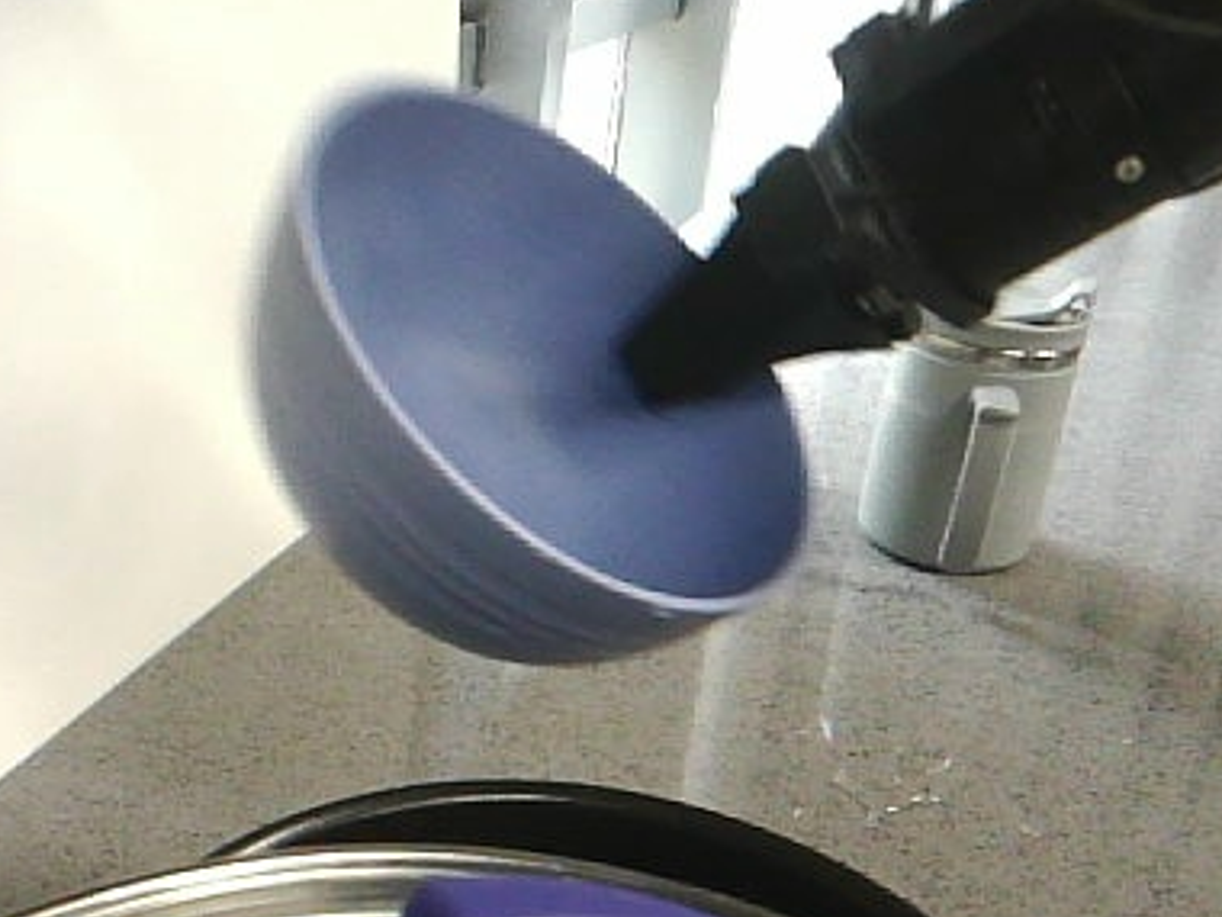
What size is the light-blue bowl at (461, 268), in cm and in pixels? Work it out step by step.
True span ≈ 13.7 cm
Opposite edges: (322, 126), (667, 638)
Apparent span = √((667 − 322)² + (638 − 126)²) = 617 px
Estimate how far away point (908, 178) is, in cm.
37.4
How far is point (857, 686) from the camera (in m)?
0.664
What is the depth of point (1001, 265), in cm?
37.9
